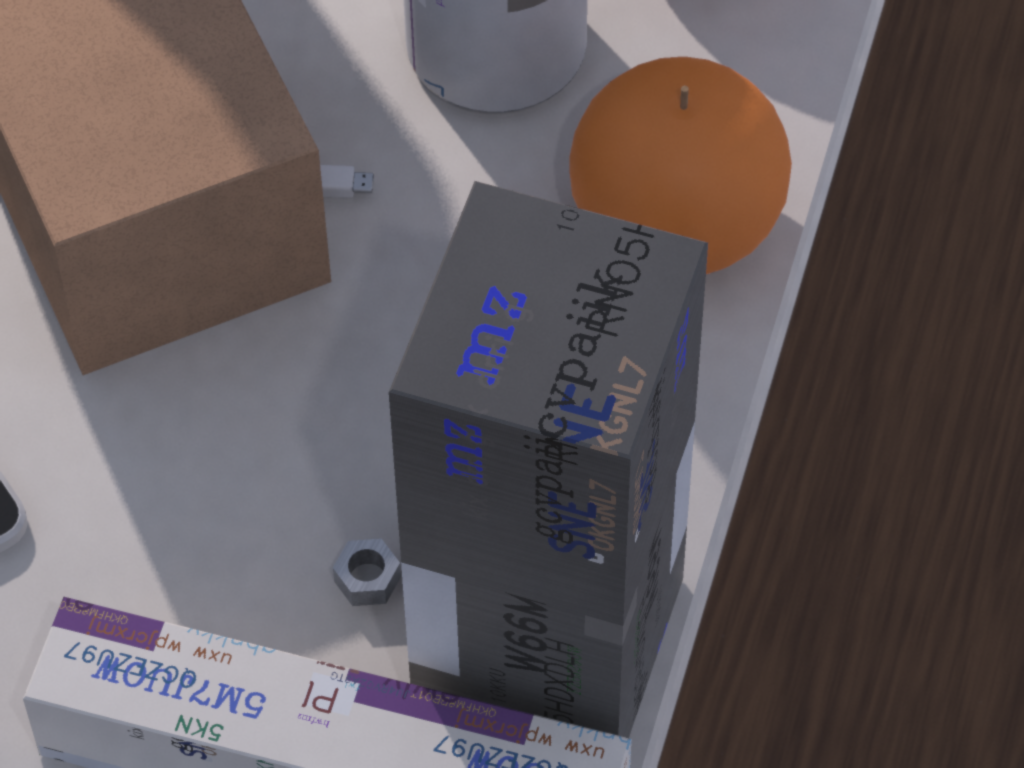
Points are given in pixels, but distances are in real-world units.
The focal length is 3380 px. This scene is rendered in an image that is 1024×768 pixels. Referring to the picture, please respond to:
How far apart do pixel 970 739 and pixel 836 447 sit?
8.38 inches

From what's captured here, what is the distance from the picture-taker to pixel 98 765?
3.551 feet

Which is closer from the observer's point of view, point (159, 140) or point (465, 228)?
point (465, 228)

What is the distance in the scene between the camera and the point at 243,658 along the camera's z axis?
1060 mm

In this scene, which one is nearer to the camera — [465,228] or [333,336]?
[465,228]

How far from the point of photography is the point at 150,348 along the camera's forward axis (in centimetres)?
116.8

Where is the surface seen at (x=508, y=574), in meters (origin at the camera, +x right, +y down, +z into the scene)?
(-0.001, 0.056, 0.993)

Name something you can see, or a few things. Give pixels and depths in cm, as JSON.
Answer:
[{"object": "nut", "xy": [362, 556], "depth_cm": 112.1}]

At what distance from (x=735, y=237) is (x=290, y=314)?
15.9 cm

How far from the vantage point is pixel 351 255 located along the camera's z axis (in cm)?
119.0

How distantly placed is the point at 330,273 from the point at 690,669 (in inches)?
35.14

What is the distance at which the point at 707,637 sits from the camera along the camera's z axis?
2.040 metres

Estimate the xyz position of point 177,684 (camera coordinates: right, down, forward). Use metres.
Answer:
(-0.104, 0.094, 1.055)

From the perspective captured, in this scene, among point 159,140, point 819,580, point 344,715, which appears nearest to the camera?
point 344,715

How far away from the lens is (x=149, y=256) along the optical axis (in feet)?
3.687

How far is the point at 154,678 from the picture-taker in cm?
105.6

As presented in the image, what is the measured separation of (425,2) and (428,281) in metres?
0.097

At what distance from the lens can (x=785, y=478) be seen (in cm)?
209.8
